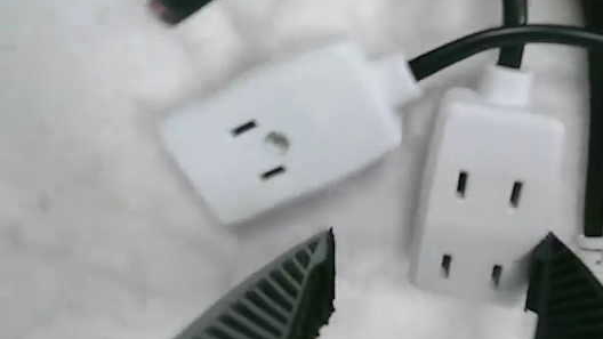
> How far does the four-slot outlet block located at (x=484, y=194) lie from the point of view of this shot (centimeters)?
Approx. 12.3 cm.
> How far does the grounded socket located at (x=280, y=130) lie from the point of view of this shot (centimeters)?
Approx. 11.9 cm.
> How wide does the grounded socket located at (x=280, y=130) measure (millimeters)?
Approx. 32 mm.
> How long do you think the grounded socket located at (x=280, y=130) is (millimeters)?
Approx. 59 mm.
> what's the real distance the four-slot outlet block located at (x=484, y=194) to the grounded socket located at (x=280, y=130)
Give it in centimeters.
Approx. 5.1 cm.
